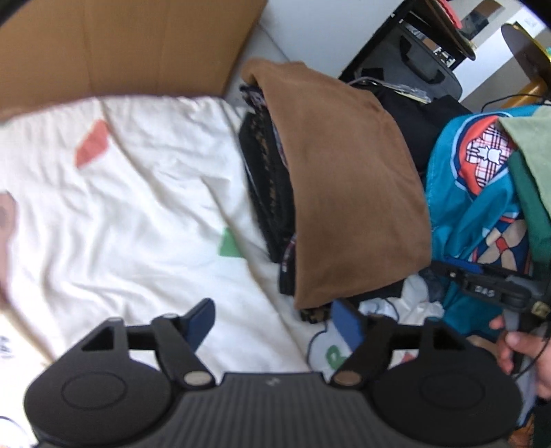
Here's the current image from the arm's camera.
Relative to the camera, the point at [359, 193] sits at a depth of 264 mm.
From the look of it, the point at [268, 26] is 281 mm from the camera.
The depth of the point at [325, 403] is 49 mm.
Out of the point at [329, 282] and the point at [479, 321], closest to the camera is the point at [329, 282].
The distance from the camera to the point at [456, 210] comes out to 345 mm.
